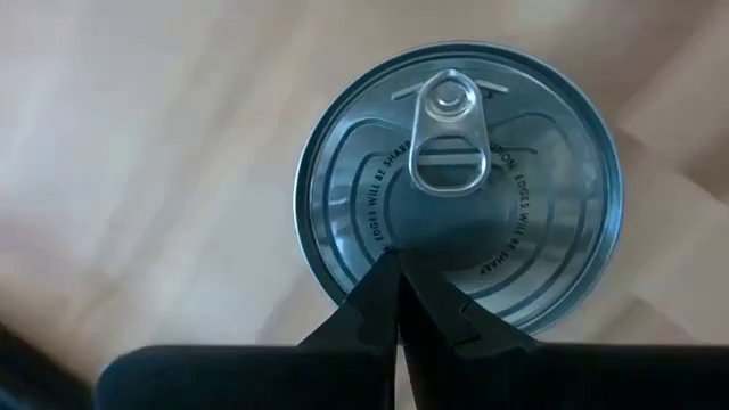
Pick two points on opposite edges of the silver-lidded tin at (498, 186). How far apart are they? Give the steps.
True span ≈ 9.7 cm
Opposite edges: (302, 156), (622, 205)
Apparent span = √((622 - 302)² + (205 - 156)²) = 324 px
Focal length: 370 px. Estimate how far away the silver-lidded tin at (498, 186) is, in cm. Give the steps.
Distance = focal length × true span / apparent span = 370 × 9.7 / 324 = 11.1 cm
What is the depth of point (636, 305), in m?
0.123
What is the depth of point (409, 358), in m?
0.089
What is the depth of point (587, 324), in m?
0.127
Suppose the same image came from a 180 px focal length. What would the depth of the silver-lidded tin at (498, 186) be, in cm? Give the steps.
Distance = focal length × true span / apparent span = 180 × 9.7 / 324 = 5.4 cm
